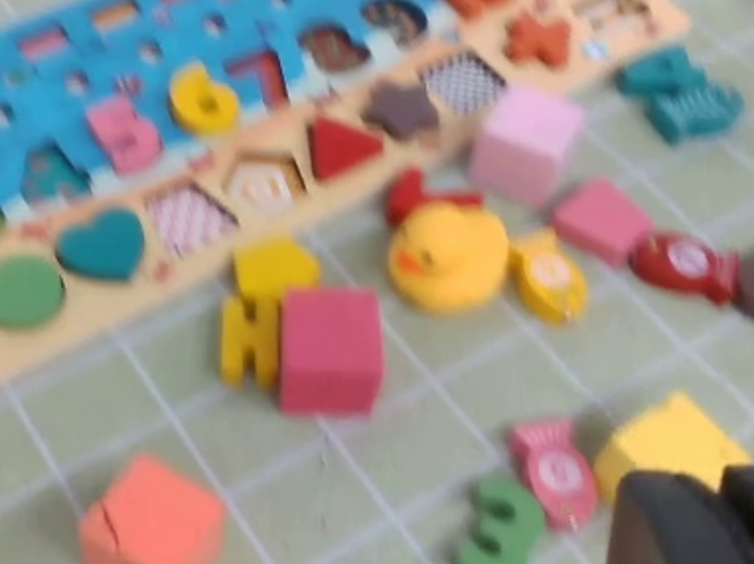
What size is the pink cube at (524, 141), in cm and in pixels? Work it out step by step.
Actual size ≈ 4.6 cm
Endpoints: (503, 194), (545, 94)
Size in the image = sqrt((545 - 503)^2 + (194 - 94)^2) = 108 px
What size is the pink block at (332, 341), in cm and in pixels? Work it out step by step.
Actual size ≈ 4.7 cm
Endpoints: (332, 288), (332, 415)
Size in the image = 415 - 288 = 127 px
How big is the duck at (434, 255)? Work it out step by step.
Actual size ≈ 4.7 cm
Endpoints: (389, 247), (507, 269)
Size in the image = sqrt((507 - 389)^2 + (269 - 247)^2) = 120 px
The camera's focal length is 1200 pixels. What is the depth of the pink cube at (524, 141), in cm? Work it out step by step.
Distance from the camera = focal length * actual size / size in the image = 1200 * 4.6 / 108 = 51.1 cm
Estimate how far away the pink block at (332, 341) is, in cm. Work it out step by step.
Distance from the camera = focal length * actual size / size in the image = 1200 * 4.7 / 127 = 44.4 cm
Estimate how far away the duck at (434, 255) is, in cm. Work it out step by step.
Distance from the camera = focal length * actual size / size in the image = 1200 * 4.7 / 120 = 47.0 cm
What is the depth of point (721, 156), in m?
0.548
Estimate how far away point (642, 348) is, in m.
0.480
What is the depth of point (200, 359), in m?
0.469
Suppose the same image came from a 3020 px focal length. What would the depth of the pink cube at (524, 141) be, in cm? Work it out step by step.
Distance from the camera = focal length * actual size / size in the image = 3020 * 4.6 / 108 = 128.6 cm
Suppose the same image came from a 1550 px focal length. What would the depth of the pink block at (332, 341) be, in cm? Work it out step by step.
Distance from the camera = focal length * actual size / size in the image = 1550 * 4.7 / 127 = 57.4 cm
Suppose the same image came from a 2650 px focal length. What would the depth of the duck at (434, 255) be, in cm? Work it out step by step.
Distance from the camera = focal length * actual size / size in the image = 2650 * 4.7 / 120 = 103.8 cm
